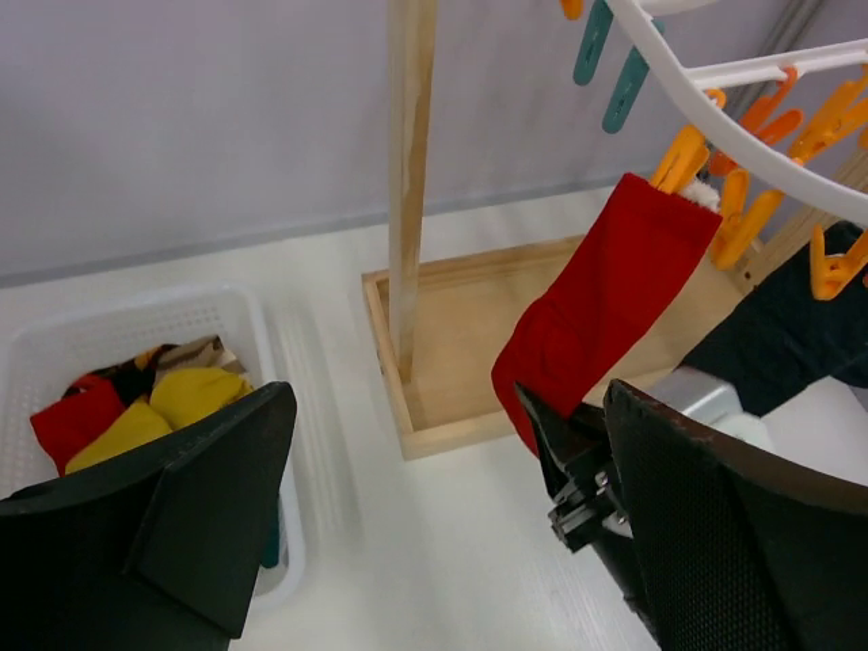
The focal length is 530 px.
[request] Estimate the physical length of the small red fabric sock at column 631, row 265 from the picture.
[reply] It measures roughly 17.7 cm.
[request] Seen from the camera, which is farther off, the white basket or the small red fabric sock at column 631, row 265?
[reply] It would be the white basket.
